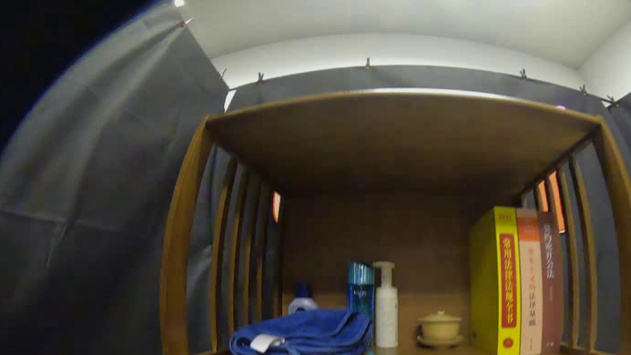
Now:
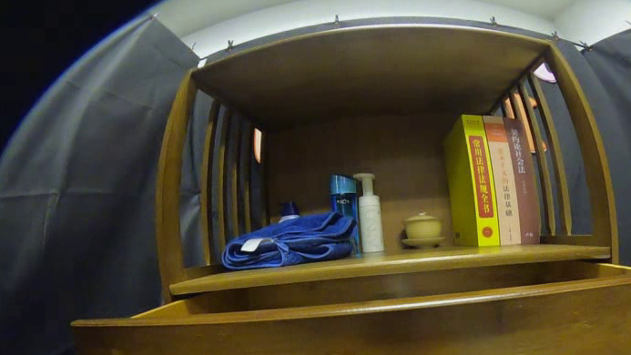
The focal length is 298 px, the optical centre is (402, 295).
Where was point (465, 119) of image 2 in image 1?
[497, 212]
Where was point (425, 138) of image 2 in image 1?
[451, 223]
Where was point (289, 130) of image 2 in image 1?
[309, 198]
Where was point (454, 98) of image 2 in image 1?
[485, 179]
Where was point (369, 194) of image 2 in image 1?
[387, 285]
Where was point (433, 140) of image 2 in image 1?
[460, 227]
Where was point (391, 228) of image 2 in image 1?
[407, 322]
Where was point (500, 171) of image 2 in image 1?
[528, 276]
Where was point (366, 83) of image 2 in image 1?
[397, 159]
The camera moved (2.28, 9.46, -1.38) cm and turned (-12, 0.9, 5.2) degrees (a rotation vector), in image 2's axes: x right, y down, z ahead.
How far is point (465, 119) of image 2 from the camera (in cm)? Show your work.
Same point in image 1: (497, 212)
Lens distortion: too large to triangulate
Depth by eye ≈ 43.7 cm
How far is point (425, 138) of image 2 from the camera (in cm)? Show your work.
Same point in image 1: (451, 223)
Lens distortion: too large to triangulate
Depth by eye ≈ 59.9 cm
